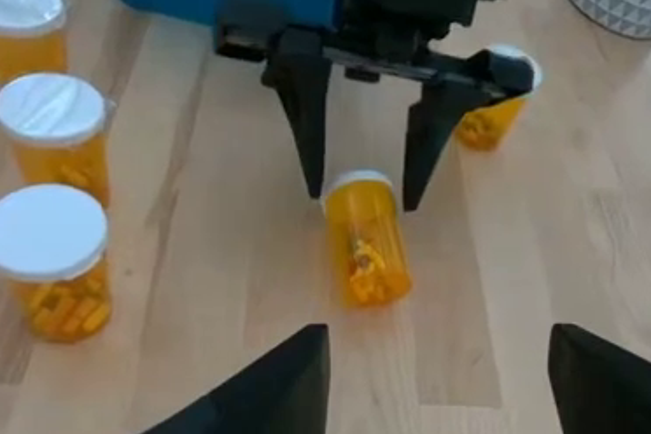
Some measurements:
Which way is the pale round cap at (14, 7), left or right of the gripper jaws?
Left.

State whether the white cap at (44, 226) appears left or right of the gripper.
Left.

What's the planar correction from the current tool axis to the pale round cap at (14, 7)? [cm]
20.2 cm left / 7.0 cm up.

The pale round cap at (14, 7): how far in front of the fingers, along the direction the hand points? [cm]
22.1 cm.

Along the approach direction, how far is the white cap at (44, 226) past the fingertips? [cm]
11.7 cm.

